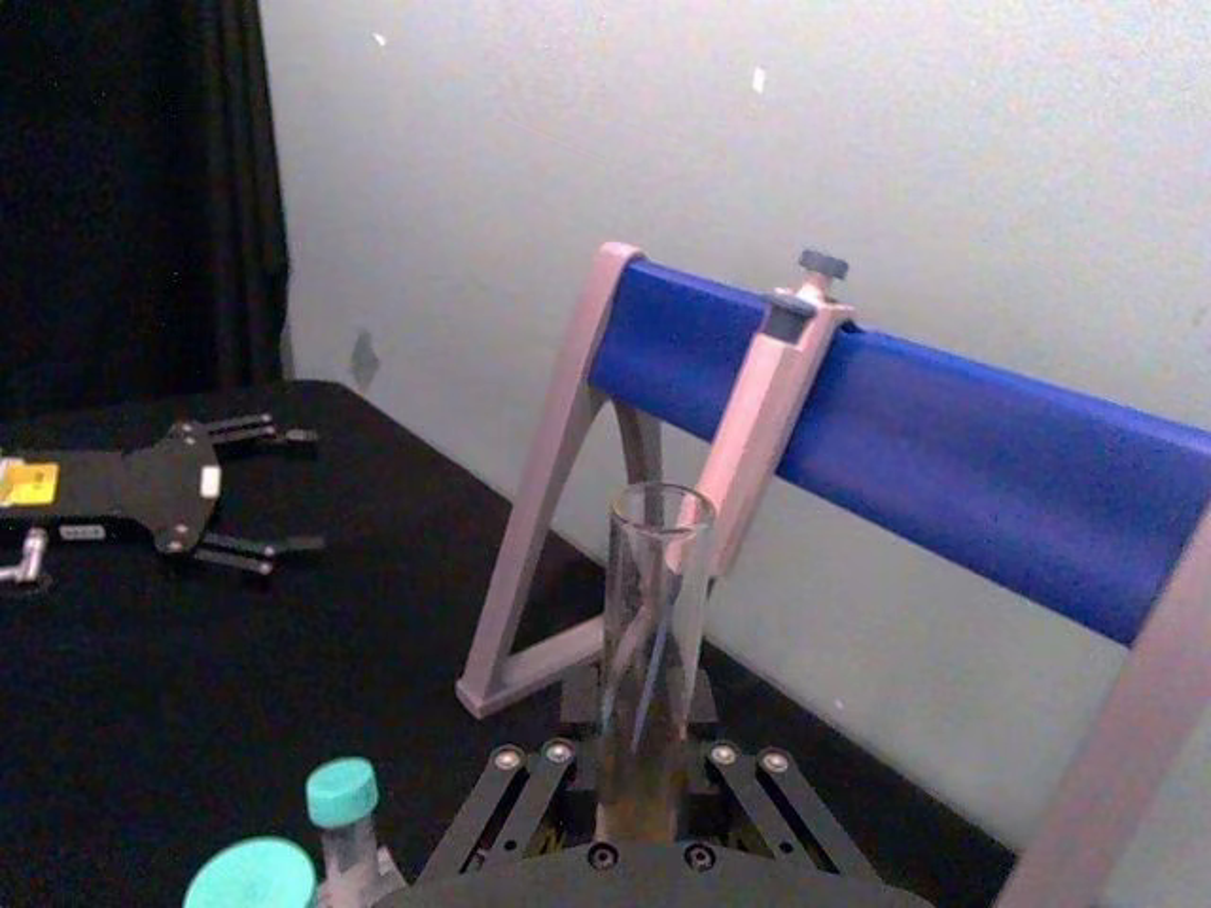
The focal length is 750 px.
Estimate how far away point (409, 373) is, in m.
0.778
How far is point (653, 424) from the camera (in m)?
0.439
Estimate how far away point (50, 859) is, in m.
0.330
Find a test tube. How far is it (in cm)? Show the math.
Location: (343, 789)
Edge pixels: (320, 832), (375, 832)
Apparent size = 375 − 320 = 55 px
True size ≈ 1.8 cm
Distance from the camera = focal length × true size / apparent size = 750 × 1.8 / 55 = 24.5 cm
